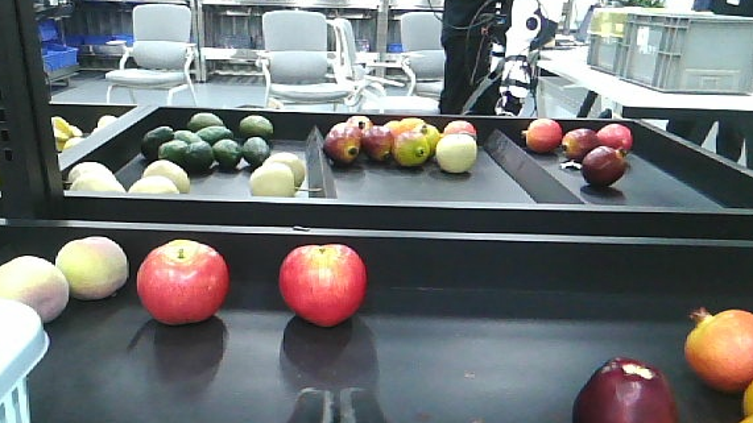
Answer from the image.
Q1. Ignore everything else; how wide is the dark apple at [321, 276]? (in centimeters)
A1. 9.6 centimeters, roughly.

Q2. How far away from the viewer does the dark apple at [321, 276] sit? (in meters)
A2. Approximately 0.703 meters.

